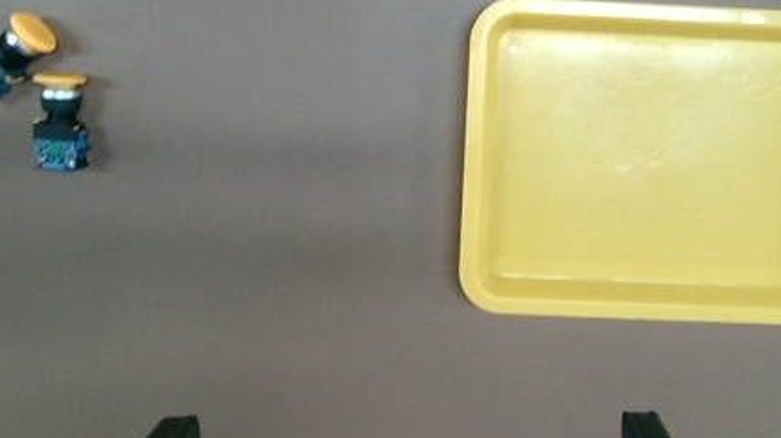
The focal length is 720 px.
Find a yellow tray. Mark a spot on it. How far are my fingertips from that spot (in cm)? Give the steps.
Where the fingertips would meet: pixel (412, 426), depth ≈ 16.4 cm
Yellow tray: pixel (667, 161), depth ≈ 61.1 cm
Ahead = object depth - fingertip depth = 61.1 - 16.4 = 44.7 cm
Right of the fingertips ≈ 18.9 cm
Down from the fingertips ≈ -6.5 cm
Distance = √(ahead² + right² + down²) = √(44.7² + 18.9² + (-6.5)²) = 49.0 cm
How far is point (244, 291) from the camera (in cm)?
62.7
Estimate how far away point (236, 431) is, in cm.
64.8
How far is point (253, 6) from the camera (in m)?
0.589
